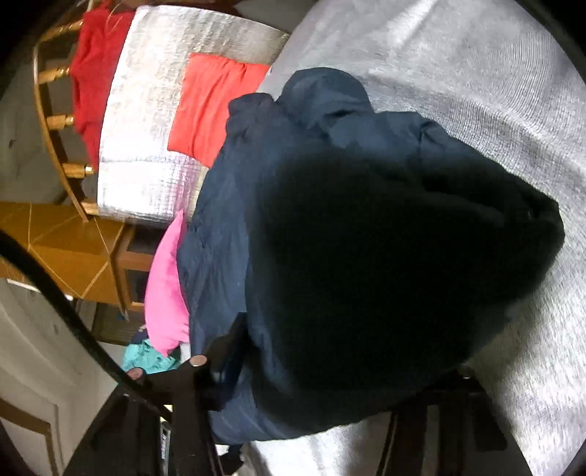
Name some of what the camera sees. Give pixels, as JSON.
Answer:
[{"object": "wooden rail", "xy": [55, 121]}]

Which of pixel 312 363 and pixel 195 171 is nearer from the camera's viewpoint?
pixel 312 363

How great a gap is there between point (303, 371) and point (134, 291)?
4.049 ft

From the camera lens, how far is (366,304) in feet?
0.218

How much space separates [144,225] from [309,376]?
1162mm

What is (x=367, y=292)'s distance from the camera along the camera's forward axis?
0.067 m

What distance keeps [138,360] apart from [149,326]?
394mm

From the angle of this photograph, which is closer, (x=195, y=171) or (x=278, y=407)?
(x=278, y=407)

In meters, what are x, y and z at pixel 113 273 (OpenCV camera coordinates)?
(-0.849, 0.071, 0.792)

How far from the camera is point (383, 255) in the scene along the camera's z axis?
0.067m

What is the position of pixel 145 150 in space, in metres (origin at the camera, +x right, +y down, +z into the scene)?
(-0.616, -0.441, 0.693)

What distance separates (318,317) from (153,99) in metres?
0.949

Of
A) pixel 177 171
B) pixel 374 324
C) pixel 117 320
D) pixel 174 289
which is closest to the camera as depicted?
pixel 374 324

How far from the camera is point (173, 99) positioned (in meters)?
0.590

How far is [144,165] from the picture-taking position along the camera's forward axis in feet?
2.412

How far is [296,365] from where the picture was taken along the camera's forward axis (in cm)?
7.2

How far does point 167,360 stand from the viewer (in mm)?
724

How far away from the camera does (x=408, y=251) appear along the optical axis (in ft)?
0.208
